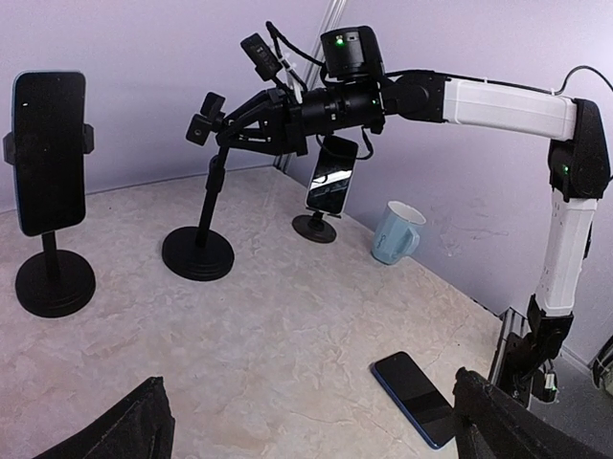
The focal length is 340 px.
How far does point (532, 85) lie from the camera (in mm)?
553

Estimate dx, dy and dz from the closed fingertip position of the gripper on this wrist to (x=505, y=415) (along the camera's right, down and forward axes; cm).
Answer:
(4.7, -0.5, -3.0)

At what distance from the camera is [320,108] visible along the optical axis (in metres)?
0.376

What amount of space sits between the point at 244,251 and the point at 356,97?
0.308 meters

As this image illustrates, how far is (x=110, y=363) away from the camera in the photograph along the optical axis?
0.300 meters

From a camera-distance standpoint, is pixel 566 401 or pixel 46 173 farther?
pixel 566 401

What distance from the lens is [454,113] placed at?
1.134ft

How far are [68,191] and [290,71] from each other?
0.861 ft

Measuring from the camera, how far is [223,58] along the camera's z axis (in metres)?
0.634

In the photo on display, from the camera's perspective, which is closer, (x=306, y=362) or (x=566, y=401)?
(x=306, y=362)

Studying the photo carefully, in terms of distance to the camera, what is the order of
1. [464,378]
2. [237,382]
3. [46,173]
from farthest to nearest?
[237,382] > [46,173] > [464,378]

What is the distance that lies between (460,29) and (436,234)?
1.598ft

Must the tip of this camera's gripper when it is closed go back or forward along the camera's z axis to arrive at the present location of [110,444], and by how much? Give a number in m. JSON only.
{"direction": "back", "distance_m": 0.035}

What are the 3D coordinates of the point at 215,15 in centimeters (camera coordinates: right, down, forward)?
(-18.0, -42.1, 55.6)

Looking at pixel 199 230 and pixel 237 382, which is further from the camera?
pixel 199 230

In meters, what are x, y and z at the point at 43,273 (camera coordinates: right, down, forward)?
(-0.332, 0.054, 0.334)

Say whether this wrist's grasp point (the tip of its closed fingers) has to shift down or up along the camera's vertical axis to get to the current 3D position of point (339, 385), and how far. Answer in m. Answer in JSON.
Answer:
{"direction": "down", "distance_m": 0.140}

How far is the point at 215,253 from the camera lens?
0.499 m

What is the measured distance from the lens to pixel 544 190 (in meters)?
0.595

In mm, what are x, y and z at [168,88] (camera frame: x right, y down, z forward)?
(-270, -274, 578)

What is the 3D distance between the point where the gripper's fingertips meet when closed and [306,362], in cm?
32.6

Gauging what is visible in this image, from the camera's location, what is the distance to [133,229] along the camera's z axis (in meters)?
0.497

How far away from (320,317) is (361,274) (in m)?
0.160

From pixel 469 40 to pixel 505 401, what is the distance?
2.516 feet

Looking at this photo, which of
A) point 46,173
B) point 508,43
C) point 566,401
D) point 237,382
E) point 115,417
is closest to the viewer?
point 115,417

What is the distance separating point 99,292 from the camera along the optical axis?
0.370 meters

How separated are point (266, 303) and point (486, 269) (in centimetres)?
53.4
